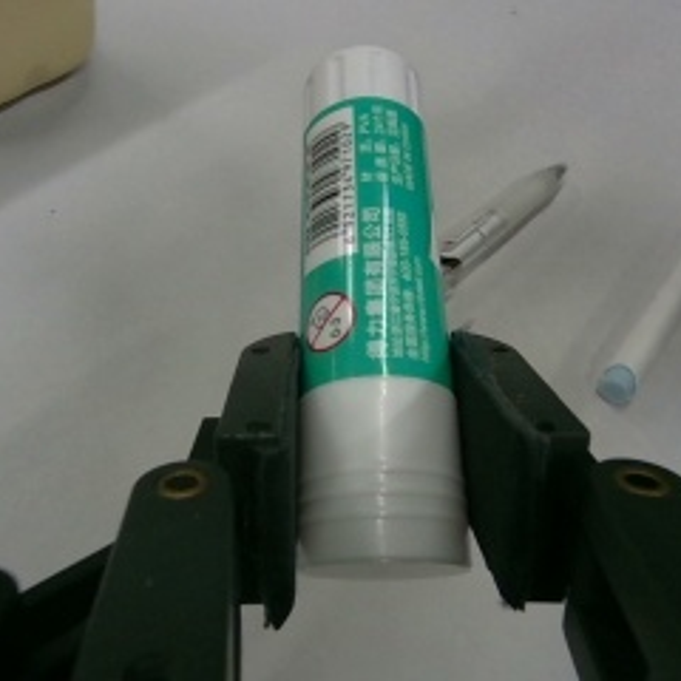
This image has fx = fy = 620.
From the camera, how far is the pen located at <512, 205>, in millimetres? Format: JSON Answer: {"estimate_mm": 239}
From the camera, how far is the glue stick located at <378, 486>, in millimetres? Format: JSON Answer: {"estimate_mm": 75}
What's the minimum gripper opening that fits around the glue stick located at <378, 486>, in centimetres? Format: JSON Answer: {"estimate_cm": 2.0}
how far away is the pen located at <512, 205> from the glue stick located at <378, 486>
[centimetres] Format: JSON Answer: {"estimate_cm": 19.0}
